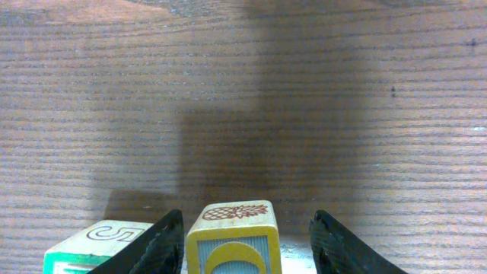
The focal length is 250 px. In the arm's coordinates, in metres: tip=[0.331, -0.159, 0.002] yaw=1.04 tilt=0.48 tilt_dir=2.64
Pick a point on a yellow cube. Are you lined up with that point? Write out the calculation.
Yellow cube: at (232, 240)
Spot straight below the gripper: (242, 224)
Error right in the image ≈ -0.003 m
Error up in the image ≈ 0.002 m
Image right, in the arm's axes = (cos(yaw), sin(yaw)) = (cos(1.04), sin(1.04)) = (0.506, 0.862)
Image up, in the arm's axes = (-sin(yaw), cos(yaw)) = (-0.862, 0.506)
Move = error right × image right + error up × image up = -0.003 × (0.506, 0.862) + 0.002 × (-0.862, 0.506) = (-0.003, -0.002) m
Goal = tip + move = (0.331, -0.159) + (-0.003, -0.002) = (0.328, -0.161) m
Distance to move = √((-0.003)² + (-0.002)²) = 0.004 m
Lined up (within 0.02 m)? 0.004 < 0.02, so yes
